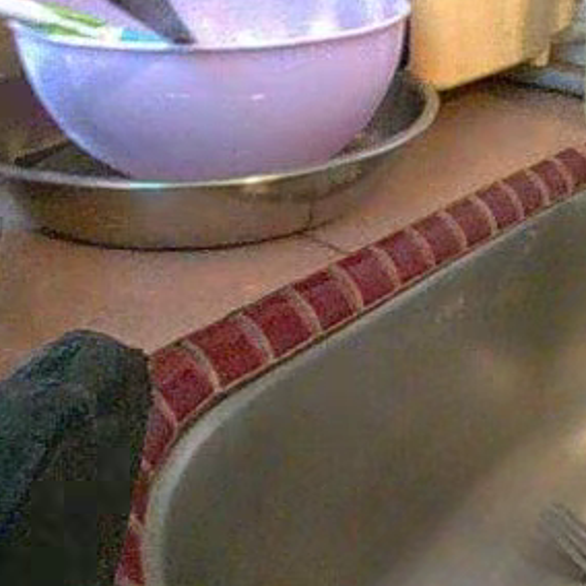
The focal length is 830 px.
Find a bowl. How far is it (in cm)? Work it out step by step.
Position in the image: (285, 77)
Endpoints: (32, 84), (395, 66)
Apparent span = √((395 - 32)² + (84 - 66)²) = 363 px
Real span ≈ 12.1 cm
Depth = focal length × real span / apparent span = 830 × 12.1 / 363 = 27.7 cm
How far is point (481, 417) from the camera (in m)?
0.344
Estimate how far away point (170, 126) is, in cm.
25.6
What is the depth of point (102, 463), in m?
0.079
